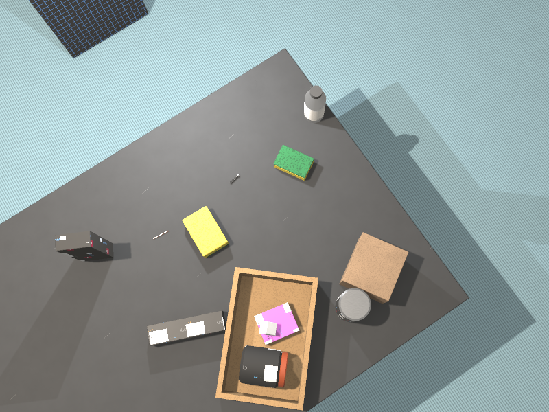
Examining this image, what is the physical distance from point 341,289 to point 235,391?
1.163ft

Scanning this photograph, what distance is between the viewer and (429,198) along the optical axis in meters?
2.112

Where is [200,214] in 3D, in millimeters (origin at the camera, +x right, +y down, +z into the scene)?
(-188, 22, 1447)

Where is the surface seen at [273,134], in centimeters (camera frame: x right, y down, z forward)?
(-0.3, -18.9, 152.7)

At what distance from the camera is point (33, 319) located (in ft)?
4.703

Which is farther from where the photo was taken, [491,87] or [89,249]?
[491,87]

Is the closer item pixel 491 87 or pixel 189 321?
pixel 189 321

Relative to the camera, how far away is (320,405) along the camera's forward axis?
1.958 m

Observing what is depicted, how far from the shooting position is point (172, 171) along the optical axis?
4.960 ft

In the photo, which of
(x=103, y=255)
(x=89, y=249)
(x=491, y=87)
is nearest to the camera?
(x=89, y=249)

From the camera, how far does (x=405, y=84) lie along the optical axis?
2217mm

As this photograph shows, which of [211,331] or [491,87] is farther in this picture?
[491,87]

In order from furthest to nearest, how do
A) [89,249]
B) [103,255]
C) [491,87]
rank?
[491,87], [103,255], [89,249]

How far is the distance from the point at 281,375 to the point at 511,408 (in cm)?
105.1

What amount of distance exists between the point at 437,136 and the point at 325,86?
465mm

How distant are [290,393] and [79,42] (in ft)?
5.184

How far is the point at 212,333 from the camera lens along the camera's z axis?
55.41 inches

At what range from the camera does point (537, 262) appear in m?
2.048

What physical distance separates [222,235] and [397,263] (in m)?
0.431

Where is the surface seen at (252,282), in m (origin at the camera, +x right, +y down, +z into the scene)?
(-0.056, 0.191, 1.436)

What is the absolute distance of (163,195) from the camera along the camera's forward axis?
4.913 ft

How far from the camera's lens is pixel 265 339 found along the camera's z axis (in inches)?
54.16

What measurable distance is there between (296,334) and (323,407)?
675 mm
